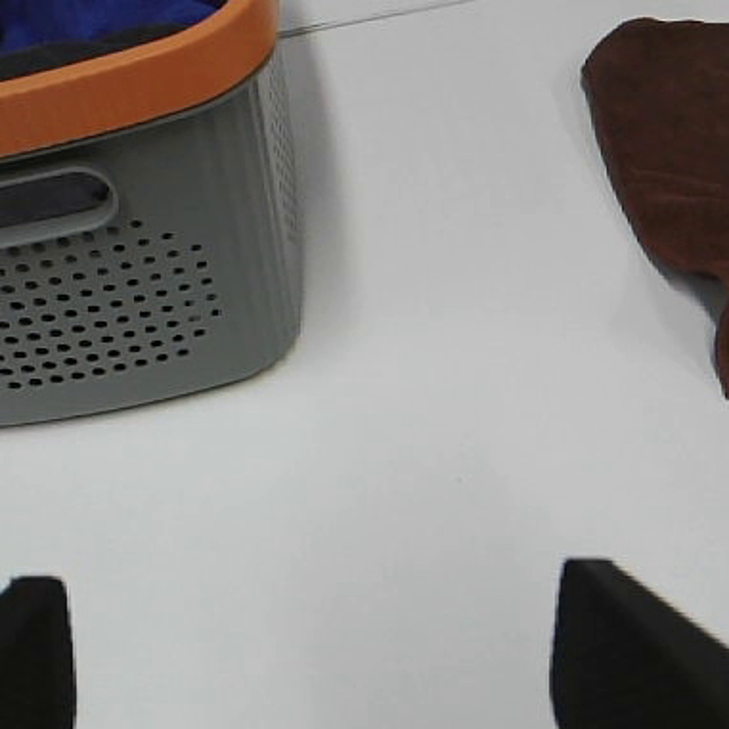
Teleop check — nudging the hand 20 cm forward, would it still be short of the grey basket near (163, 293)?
Yep.
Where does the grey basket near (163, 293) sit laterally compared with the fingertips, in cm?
5.7 to the left
